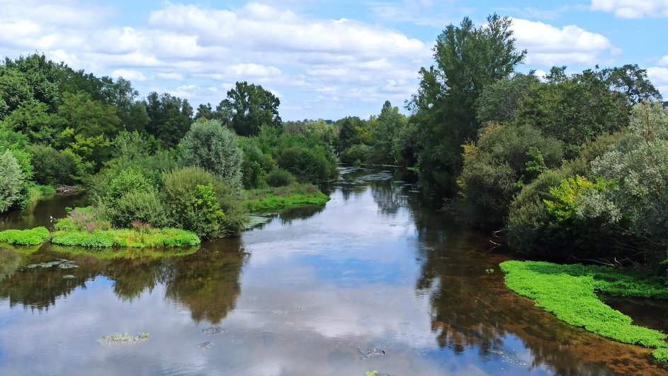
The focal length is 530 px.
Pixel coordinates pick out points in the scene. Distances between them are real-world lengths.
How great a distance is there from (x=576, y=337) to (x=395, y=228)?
19.5 m

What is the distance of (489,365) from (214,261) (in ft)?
48.7

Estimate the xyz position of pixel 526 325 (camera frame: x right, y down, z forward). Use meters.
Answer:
(6.18, 4.40, 16.71)

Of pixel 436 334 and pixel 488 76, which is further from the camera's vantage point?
pixel 488 76

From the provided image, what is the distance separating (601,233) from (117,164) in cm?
2947

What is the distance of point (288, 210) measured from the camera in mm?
42679

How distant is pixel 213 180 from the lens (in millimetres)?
30028

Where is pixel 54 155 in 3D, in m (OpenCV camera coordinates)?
(-25.76, -2.96, 48.99)

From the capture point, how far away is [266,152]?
2297 inches

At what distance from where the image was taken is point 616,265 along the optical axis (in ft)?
71.4

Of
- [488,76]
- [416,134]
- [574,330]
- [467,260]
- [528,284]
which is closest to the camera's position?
[574,330]

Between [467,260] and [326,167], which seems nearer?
[467,260]

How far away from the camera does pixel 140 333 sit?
16117 millimetres

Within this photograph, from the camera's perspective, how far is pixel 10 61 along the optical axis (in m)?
55.2

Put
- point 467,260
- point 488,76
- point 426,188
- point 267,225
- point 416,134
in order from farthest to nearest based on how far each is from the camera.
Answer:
point 416,134 → point 426,188 → point 488,76 → point 267,225 → point 467,260

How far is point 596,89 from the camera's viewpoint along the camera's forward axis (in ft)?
110

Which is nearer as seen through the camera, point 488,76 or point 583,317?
point 583,317

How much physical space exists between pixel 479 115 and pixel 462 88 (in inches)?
262

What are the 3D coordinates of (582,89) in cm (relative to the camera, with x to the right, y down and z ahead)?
(1547, -611, 3255)

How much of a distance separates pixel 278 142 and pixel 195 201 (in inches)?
1481

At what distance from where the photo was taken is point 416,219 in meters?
38.5

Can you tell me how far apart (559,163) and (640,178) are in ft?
41.9

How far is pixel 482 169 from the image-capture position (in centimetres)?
3110
